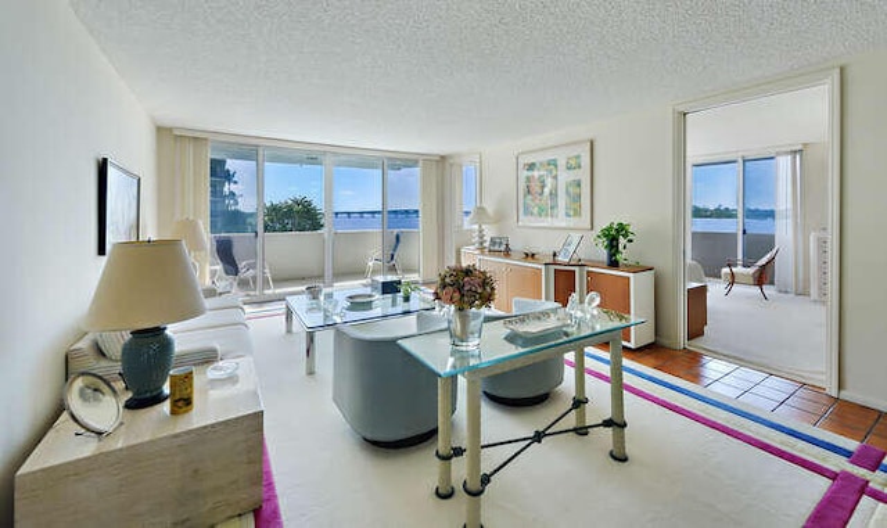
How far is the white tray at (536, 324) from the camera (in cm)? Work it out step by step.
Edge pixels: (507, 329), (567, 318)
Actual size ≈ 33.0 cm
Size in the image = sqrt((567 - 507)^2 + (329 - 318)^2) = 61 px
Focal length ≈ 390 px
Depth = focal length * actual size / size in the image = 390 * 33.0 / 61 = 211.0 cm
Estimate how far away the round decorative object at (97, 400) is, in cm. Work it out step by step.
Edge pixels: (93, 372), (93, 434)
Actual size ≈ 24.6 cm
Size in the image = 434 - 372 = 62 px
Depth = focal length * actual size / size in the image = 390 * 24.6 / 62 = 154.7 cm
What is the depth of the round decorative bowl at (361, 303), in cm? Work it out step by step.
Edge pixels: (346, 300), (377, 300)
Actual size ≈ 29.3 cm
Size in the image = 377 - 346 = 31 px
Depth = focal length * actual size / size in the image = 390 * 29.3 / 31 = 368.6 cm
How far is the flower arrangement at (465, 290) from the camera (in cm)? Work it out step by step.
Edge pixels: (435, 288), (496, 288)
Actual size ≈ 27.4 cm
Size in the image = 496 - 435 = 61 px
Depth = focal length * actual size / size in the image = 390 * 27.4 / 61 = 175.2 cm
